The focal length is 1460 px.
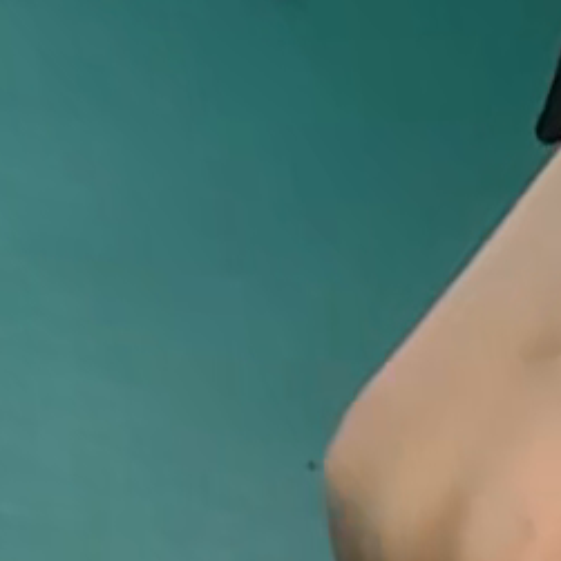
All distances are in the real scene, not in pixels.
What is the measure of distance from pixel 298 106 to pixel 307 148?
0.020 meters

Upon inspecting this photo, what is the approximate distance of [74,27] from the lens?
49.2 centimetres

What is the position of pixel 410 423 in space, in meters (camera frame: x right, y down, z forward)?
(0.013, 0.015, 0.151)

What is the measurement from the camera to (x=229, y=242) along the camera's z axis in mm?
542

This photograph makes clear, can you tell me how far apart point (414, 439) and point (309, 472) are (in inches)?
18.07

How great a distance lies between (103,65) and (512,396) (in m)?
0.379

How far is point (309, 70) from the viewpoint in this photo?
1.487 ft

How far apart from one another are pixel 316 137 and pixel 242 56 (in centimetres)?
3.7

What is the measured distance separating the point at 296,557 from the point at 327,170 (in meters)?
0.208

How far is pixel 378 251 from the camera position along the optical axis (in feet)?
1.738

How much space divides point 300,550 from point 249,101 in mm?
229

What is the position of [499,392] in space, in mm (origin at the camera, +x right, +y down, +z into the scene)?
(22, 11, 144)

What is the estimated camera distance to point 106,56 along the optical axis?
49.7cm

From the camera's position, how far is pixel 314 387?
1.906ft

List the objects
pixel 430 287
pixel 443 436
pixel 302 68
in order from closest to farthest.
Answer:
pixel 443 436 → pixel 302 68 → pixel 430 287

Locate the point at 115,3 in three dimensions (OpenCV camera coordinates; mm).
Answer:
(-53, -89, 475)

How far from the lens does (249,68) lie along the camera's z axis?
1.541 feet

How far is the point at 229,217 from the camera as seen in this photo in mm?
533

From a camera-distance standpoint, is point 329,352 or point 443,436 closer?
point 443,436

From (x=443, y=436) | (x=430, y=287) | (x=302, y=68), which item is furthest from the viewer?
(x=430, y=287)

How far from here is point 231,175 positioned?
0.516m
